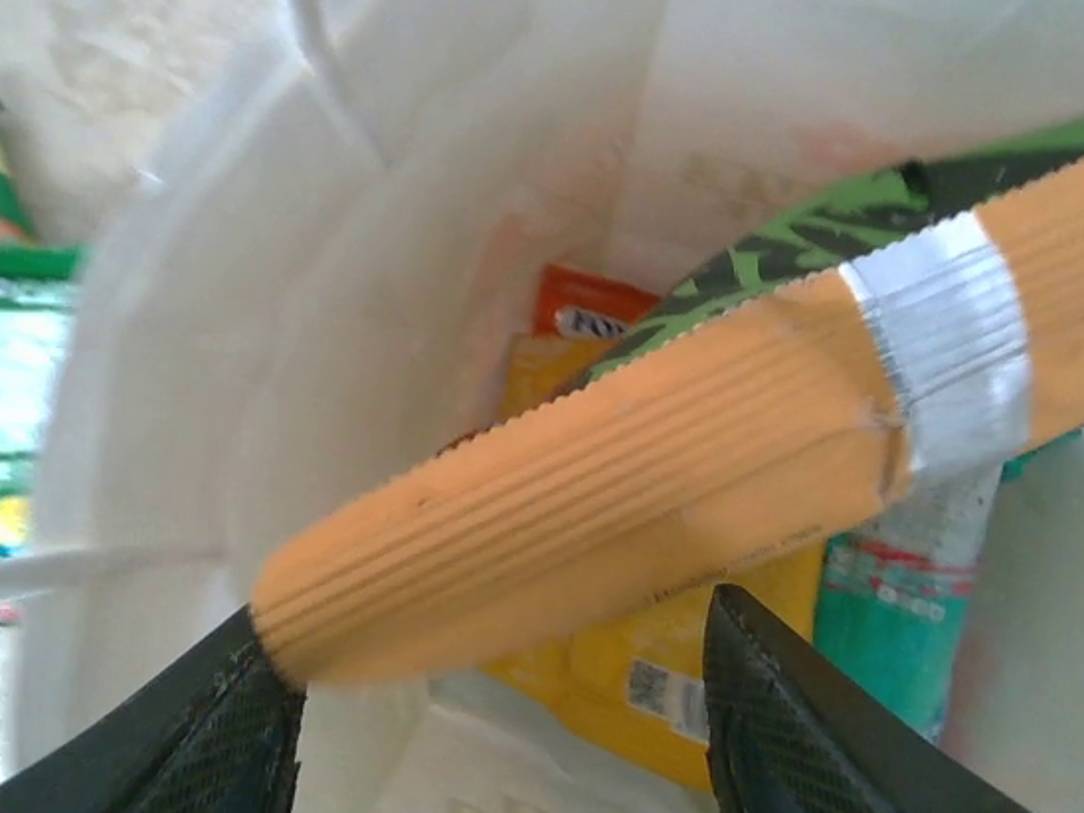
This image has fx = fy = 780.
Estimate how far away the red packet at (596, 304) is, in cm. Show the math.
Real size ≈ 2.3 cm
Edge pixels: (590, 334), (602, 278)
Size in the image = √((602 − 590)² + (334 − 278)²) = 57 px
Depth = focal length × real size / size in the image = 780 × 2.3 / 57 = 31.5 cm
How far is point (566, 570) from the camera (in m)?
0.078
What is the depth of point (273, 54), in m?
0.100
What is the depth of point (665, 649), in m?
0.236
